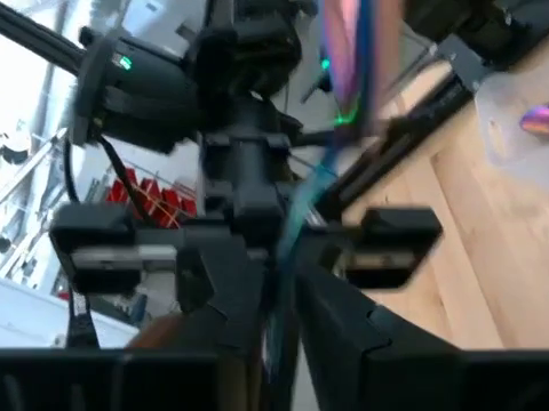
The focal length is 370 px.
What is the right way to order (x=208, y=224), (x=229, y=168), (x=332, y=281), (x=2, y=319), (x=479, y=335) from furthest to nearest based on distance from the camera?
1. (x=2, y=319)
2. (x=479, y=335)
3. (x=229, y=168)
4. (x=208, y=224)
5. (x=332, y=281)

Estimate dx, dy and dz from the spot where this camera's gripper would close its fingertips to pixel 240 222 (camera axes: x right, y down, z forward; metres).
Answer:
(-0.018, -0.012, 0.057)

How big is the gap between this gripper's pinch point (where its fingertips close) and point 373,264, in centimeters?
9.4

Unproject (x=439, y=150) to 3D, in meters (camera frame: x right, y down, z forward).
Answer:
(0.248, -0.084, 0.577)

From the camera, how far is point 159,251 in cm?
17.1

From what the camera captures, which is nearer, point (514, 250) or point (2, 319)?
point (514, 250)

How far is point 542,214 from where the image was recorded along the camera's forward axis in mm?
392

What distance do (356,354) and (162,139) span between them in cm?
19.0

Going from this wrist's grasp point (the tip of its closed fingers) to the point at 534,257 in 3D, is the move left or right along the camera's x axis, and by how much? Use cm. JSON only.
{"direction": "right", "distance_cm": 25.0}

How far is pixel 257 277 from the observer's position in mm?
89

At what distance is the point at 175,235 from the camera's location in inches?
6.87

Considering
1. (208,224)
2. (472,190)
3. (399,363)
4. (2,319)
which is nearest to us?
(399,363)

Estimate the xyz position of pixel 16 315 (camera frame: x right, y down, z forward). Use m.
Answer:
(-1.558, 0.667, 2.114)

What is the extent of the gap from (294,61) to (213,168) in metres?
0.101

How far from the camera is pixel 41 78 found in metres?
3.334

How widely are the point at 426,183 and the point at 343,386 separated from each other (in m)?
0.543

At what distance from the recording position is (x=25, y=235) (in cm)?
309.2

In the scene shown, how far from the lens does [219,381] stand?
0.035 metres

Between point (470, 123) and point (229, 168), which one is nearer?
point (229, 168)

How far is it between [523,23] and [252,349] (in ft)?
2.008

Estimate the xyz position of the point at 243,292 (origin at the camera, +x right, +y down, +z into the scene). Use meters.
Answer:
(-0.007, 0.019, 0.080)

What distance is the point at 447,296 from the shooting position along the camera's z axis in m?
0.438

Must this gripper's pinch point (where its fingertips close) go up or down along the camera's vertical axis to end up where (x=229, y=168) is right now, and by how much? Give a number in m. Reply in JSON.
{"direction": "up", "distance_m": 0.039}

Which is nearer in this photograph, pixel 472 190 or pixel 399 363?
pixel 399 363

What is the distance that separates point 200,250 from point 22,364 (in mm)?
117

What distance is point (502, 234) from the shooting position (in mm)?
419

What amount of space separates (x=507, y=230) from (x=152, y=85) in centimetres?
39.5
